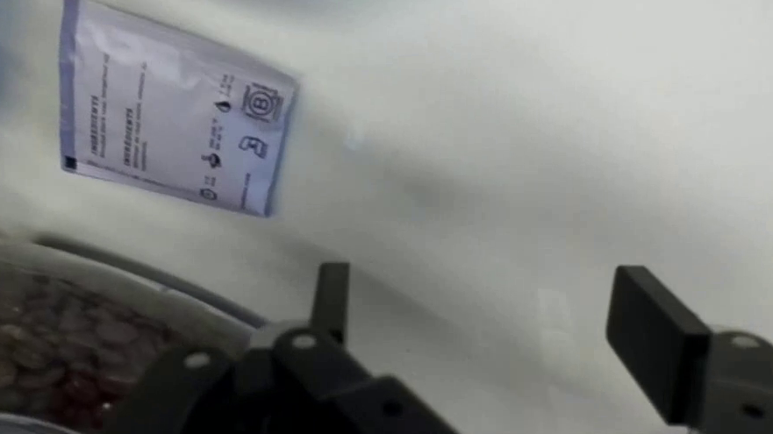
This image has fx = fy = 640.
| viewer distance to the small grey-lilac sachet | 216 mm |
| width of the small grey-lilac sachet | 79 mm |
